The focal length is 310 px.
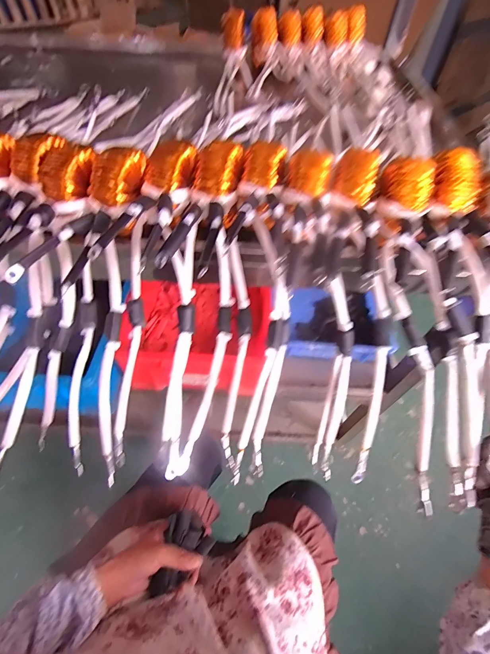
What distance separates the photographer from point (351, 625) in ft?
3.11

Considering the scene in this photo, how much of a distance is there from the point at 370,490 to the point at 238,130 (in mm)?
1161

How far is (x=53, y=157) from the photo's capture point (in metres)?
0.33

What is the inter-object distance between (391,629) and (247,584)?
783 millimetres

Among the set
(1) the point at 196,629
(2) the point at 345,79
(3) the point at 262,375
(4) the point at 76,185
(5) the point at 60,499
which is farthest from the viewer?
(5) the point at 60,499

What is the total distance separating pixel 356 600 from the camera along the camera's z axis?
3.220ft

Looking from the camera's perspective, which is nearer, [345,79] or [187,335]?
[187,335]

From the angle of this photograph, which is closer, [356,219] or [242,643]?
[356,219]

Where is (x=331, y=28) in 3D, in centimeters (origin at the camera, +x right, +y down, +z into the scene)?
(19.7, -68.1, 70.7)

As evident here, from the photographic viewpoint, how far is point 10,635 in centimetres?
32.6

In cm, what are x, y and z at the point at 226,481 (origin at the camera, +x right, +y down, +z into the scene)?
(-6.5, 53.4, 107.2)

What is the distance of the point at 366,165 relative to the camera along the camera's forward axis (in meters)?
0.34

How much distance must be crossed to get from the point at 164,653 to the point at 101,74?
107.2 cm

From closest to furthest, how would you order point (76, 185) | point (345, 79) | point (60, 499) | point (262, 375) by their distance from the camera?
point (262, 375), point (76, 185), point (345, 79), point (60, 499)

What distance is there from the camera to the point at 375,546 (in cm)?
104.0

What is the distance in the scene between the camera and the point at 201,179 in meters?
0.34

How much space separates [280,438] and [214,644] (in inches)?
26.67

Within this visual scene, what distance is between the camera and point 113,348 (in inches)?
12.19

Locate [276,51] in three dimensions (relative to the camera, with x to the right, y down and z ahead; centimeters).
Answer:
(7.3, -64.5, 72.5)

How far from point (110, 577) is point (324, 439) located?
0.33 metres

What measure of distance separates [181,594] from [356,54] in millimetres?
1140

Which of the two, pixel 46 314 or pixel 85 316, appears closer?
pixel 85 316

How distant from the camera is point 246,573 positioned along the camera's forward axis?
463 mm
